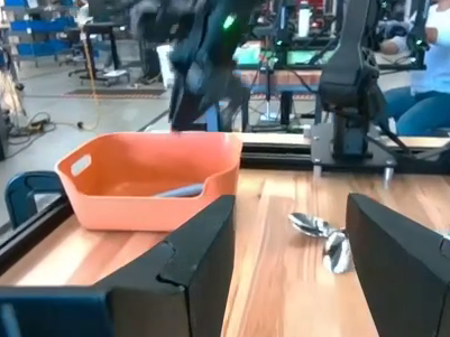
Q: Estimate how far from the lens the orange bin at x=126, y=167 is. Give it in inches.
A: Approximately 20.3 in
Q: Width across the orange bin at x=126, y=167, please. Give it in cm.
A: Approximately 18.8 cm
